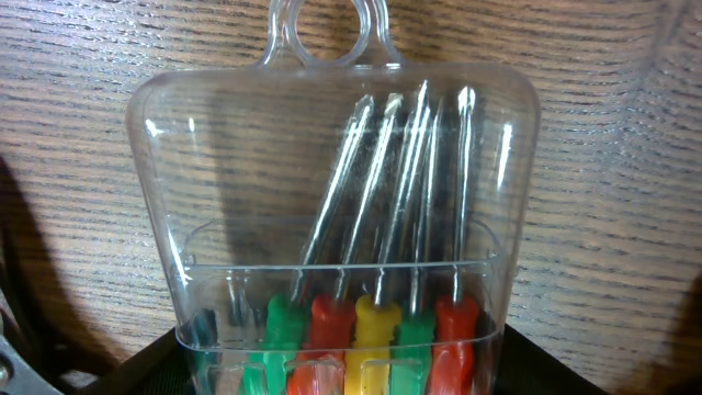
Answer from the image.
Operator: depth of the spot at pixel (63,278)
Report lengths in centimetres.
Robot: 10.1 cm
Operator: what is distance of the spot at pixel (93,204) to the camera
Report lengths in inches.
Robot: 3.6 in
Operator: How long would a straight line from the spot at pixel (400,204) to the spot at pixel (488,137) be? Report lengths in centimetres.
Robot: 2.5 cm
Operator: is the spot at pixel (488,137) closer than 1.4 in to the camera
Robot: no
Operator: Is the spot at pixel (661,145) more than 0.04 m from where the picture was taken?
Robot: yes
